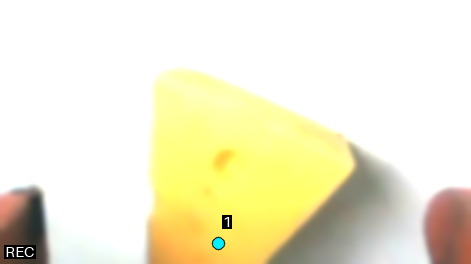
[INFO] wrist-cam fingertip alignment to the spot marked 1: 0.7 centimeters to the left, 1.4 centimeters down
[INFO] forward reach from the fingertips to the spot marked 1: 1.5 centimeters
